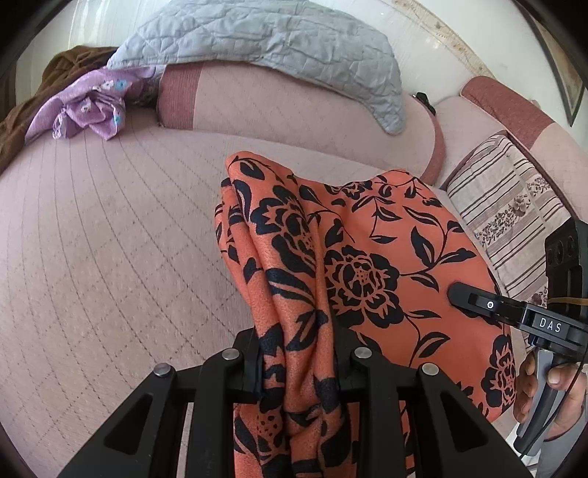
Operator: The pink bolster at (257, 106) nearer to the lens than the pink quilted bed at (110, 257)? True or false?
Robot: False.
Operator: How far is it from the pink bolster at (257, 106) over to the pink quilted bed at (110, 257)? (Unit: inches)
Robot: Just about 15.0 in.
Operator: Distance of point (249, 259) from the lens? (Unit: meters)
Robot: Point (249, 259) sits about 0.097 m away.
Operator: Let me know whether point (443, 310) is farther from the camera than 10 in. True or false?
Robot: False.
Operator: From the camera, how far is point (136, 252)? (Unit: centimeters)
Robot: Around 18.9 cm.
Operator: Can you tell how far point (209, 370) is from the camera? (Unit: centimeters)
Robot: 6.8 cm.
